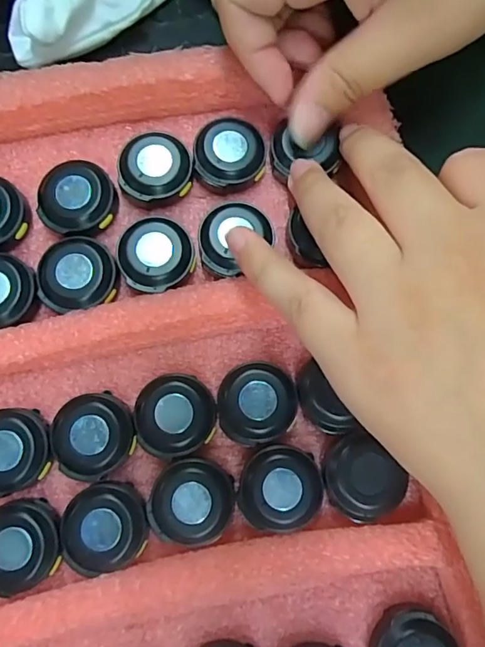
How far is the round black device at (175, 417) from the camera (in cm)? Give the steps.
Endpoints: (171, 374), (171, 460)
Actual span ≈ 3.2 cm
Span in the image = 460 - 374 = 86 px
Focal length ≈ 500 px
Distance from the camera = focal length · actual span / span in the image = 500 · 3.2 / 86 = 18.6 cm
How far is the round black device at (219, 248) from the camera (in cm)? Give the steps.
Endpoints: (198, 239), (274, 239)
Actual span ≈ 3.0 cm
Span in the image = 274 - 198 = 76 px
Distance from the camera = focal length · actual span / span in the image = 500 · 3.0 / 76 = 19.7 cm
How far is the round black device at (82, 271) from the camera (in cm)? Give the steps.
Endpoints: (36, 275), (119, 275)
Actual span ≈ 3.2 cm
Span in the image = 119 - 36 = 83 px
Distance from the camera = focal length · actual span / span in the image = 500 · 3.2 / 83 = 19.3 cm
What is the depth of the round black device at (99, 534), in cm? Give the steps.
Endpoints: (104, 481), (104, 573)
Actual span ≈ 3.3 cm
Span in the image = 573 - 481 = 92 px
Distance from the camera = focal length · actual span / span in the image = 500 · 3.3 / 92 = 17.9 cm
